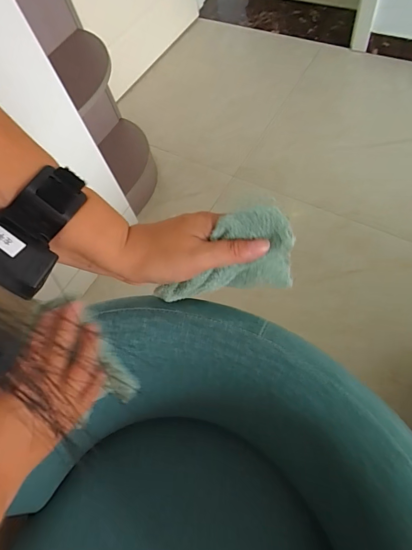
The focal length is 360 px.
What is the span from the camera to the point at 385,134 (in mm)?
1329

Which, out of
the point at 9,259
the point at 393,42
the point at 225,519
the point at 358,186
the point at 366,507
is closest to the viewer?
the point at 9,259

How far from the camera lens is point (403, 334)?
101.1cm

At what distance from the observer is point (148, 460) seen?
558 millimetres

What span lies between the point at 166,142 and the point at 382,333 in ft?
4.233

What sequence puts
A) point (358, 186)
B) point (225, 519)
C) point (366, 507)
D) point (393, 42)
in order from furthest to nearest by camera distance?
1. point (393, 42)
2. point (358, 186)
3. point (225, 519)
4. point (366, 507)

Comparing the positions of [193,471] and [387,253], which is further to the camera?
[387,253]

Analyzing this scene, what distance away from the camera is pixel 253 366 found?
11.88 inches

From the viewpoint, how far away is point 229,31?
6.126 ft

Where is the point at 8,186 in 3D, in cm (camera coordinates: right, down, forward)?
(-13.4, -6.0, 24.4)

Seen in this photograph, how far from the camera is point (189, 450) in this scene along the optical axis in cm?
54.8

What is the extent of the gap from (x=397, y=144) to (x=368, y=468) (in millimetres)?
1334

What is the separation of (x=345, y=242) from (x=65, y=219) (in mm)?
1067

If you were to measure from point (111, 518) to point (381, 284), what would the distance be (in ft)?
3.088

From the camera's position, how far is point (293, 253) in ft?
3.720

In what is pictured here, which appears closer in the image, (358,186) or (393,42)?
(358,186)

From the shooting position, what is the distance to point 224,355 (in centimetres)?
31.0

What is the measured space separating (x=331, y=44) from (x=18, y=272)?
1883mm

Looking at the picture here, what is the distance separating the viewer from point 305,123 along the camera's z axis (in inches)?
57.08

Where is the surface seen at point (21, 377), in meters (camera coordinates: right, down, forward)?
(-0.153, 0.085, 0.298)

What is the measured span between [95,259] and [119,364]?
0.122 metres

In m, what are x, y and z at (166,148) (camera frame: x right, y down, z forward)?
(-0.190, -0.607, 1.727)

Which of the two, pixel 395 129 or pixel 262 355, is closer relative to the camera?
pixel 262 355
